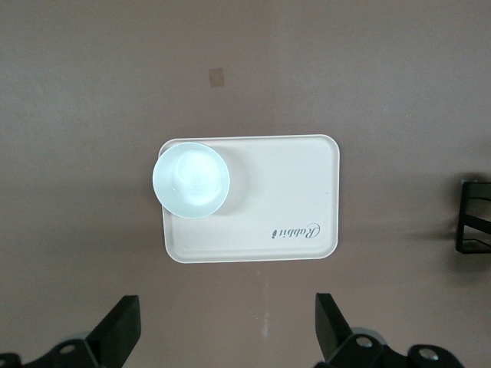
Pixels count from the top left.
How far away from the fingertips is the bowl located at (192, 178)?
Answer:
approximately 35.2 cm
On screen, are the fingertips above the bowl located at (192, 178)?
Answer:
no
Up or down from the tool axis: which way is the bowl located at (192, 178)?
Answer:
up
